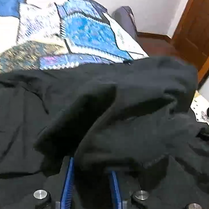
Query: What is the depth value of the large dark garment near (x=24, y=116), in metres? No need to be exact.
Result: 0.25 m or so.
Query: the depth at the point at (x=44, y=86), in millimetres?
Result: 271 mm from the camera.
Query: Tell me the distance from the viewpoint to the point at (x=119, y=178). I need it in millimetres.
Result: Approximately 90 mm.
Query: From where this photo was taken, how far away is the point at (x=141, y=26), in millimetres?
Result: I'd say 1937 mm.
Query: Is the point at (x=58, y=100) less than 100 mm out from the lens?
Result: No
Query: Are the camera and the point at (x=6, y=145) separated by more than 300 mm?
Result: No
